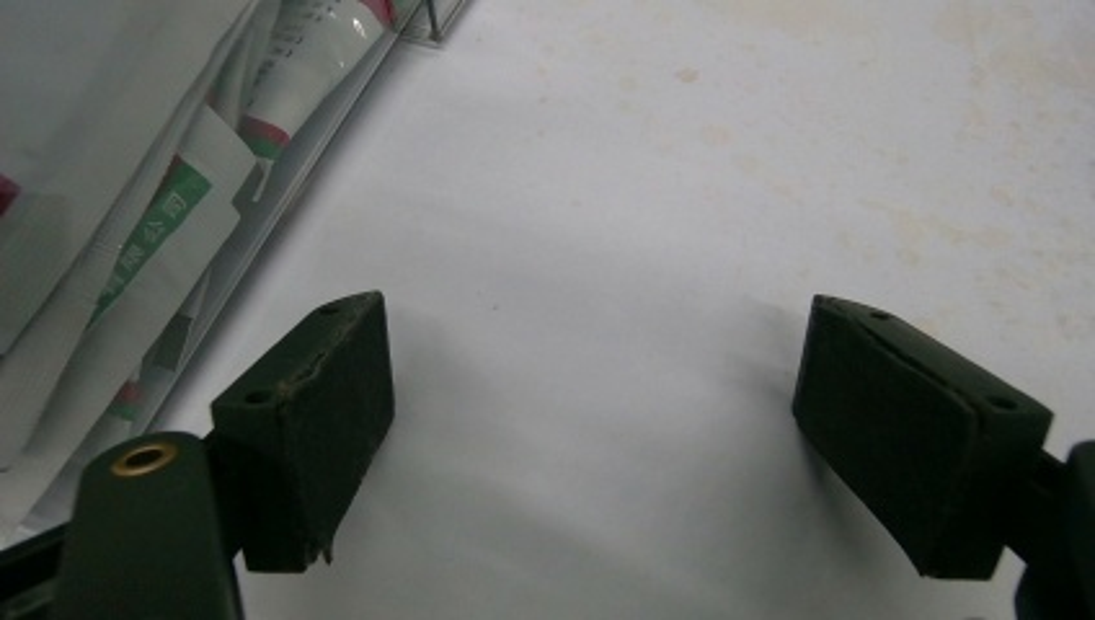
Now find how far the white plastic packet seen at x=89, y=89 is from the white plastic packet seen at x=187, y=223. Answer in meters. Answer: 0.026 metres
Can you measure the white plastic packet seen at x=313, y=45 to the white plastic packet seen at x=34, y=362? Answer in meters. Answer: 0.083 metres
